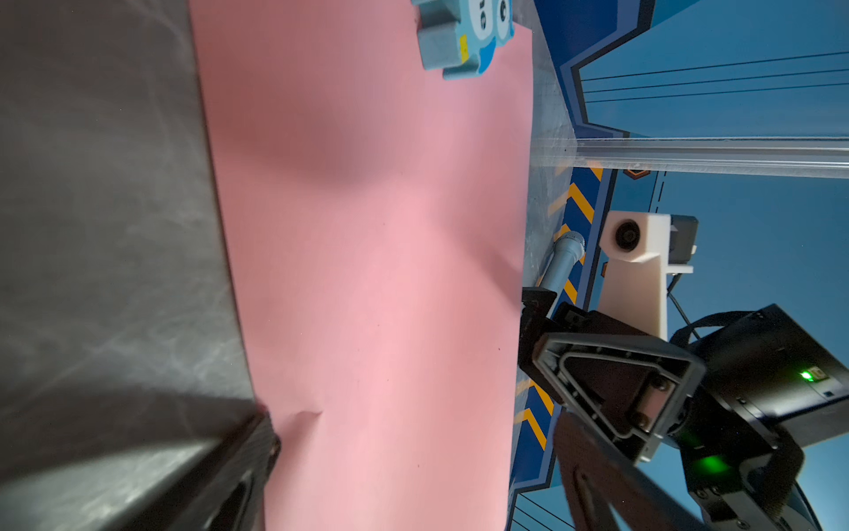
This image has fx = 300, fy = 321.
### From the blue owl block @ <467, 28>, is the gripper toward the right or left edge of the image?
a. left
b. right
a. left

### what vertical direction in the picture gets the gripper closer to the blue owl block @ <467, 28>, down or up?
a. up
b. down
a. up

### Picture the gripper moving 37 millimeters forward the way it points: would its fingertips end up short of the blue owl block @ <467, 28>?
a. No
b. Yes
b. Yes

